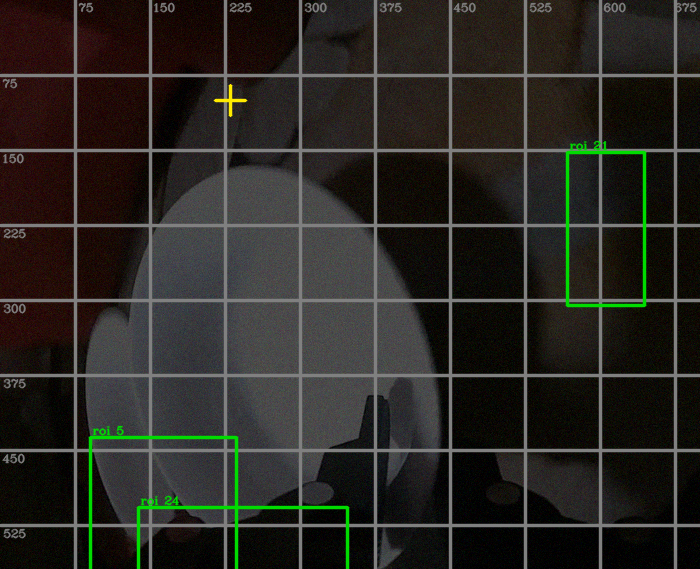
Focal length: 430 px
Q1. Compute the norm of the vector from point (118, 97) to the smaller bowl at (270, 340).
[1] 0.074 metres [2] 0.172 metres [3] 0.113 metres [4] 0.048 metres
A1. [2]

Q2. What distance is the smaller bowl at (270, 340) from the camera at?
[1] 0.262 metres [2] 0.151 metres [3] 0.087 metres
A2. [2]

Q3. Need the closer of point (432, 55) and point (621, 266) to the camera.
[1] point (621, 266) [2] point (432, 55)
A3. [1]

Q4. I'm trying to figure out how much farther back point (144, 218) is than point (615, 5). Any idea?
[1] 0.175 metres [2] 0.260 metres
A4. [1]

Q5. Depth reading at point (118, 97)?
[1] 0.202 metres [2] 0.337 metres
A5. [1]

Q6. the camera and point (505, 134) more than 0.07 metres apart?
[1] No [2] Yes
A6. [2]

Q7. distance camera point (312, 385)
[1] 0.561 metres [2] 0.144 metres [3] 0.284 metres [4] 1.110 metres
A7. [2]

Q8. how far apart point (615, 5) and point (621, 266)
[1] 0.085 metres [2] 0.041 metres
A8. [1]

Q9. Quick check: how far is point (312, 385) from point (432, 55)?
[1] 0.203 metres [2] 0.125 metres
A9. [2]

